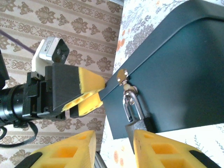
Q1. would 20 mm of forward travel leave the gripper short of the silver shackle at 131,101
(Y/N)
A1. Y

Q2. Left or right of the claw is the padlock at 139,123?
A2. Right.

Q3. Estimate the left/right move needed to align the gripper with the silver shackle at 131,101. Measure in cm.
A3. Close to 1.7 cm right.

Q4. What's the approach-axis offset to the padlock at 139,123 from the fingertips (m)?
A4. 0.021 m.

